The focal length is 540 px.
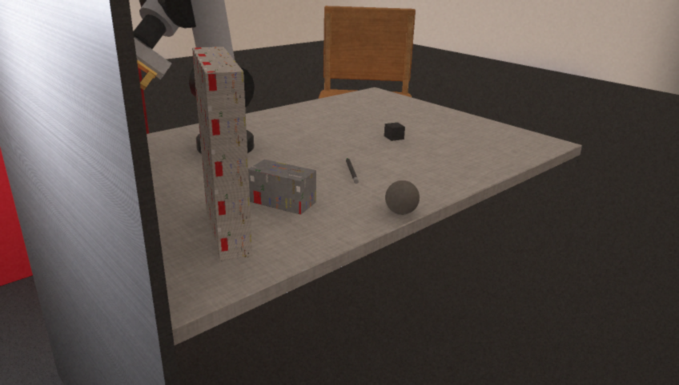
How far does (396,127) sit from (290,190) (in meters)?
0.500

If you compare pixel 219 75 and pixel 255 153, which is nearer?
pixel 219 75

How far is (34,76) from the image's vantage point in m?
0.830

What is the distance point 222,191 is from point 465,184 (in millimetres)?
586

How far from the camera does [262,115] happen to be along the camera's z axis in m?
1.620

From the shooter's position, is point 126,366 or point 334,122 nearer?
point 126,366

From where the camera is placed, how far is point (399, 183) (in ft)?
3.374

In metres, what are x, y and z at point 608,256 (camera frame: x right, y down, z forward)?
(1.086, 0.257, 2.174)

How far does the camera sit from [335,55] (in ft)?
8.446

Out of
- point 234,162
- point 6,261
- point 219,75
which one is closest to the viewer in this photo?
point 219,75

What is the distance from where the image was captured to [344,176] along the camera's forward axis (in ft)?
4.002

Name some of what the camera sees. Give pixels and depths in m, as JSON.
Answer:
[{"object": "ball", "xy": [402, 197], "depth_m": 1.013}, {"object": "box", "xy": [283, 186], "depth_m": 1.035}, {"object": "block", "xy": [394, 131], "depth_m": 1.434}]

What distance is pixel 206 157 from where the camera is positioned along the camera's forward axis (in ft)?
2.984

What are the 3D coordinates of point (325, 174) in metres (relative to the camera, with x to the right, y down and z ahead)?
(-0.032, -0.041, 1.225)

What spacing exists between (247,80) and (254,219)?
405 mm

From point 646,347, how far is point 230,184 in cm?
149.1

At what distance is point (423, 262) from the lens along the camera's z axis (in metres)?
2.094

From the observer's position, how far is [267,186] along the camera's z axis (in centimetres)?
105.1
